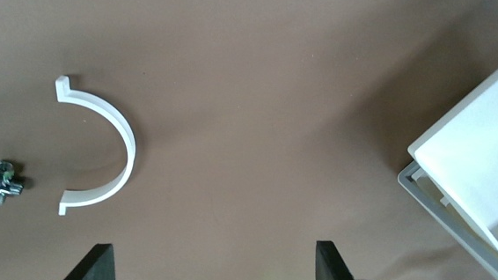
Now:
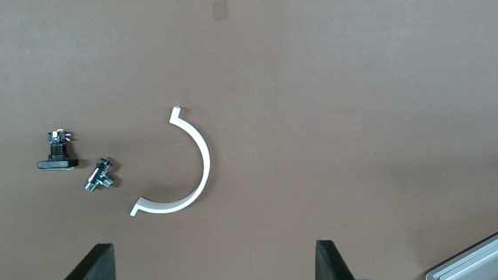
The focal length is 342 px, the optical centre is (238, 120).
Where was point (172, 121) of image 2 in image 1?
[61, 99]
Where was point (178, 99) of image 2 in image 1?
[60, 66]
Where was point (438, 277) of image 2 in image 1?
[410, 176]
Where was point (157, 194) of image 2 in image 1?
[82, 181]
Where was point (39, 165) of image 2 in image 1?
out of view
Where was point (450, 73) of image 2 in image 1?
out of view
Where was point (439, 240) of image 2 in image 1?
[408, 139]
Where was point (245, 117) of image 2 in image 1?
[155, 66]
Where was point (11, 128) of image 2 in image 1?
out of view
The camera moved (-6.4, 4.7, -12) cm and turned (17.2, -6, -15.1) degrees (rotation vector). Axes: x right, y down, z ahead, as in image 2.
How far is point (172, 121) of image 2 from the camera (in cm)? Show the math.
Same point in image 1: (61, 99)
Lens distortion: small
With the camera's turn undone = (61, 99) rotated by (-17.2, 6, 15.1) degrees = (101, 161)
Shift in x = 101 − 172 = -71 px
Pixels from centre = 101 − 238 = -137 px
Depth = (focal length × move right − pixels from centre × move ahead) ÷ shift = (342 × (-6.4) − (-137) × (-12)) ÷ (-71) = (-2188.8 − 1644) ÷ (-71) = -3832.8 ÷ (-71) = 54.0 cm
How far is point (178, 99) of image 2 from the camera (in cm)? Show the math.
Same point in image 1: (60, 66)
Lens distortion: small
With the camera's turn undone = (60, 66) rotated by (-17.2, 6, 15.1) degrees = (112, 131)
Shift in x = 112 − 178 = -66 px
Pixels from centre = 112 − 238 = -126 px
Depth = (focal length × move right − pixels from centre × move ahead) ÷ shift = (342 × (-6.4) − (-126) × (-12)) ÷ (-66) = (-2188.8 − 1512) ÷ (-66) = -3700.8 ÷ (-66) = 56.1 cm
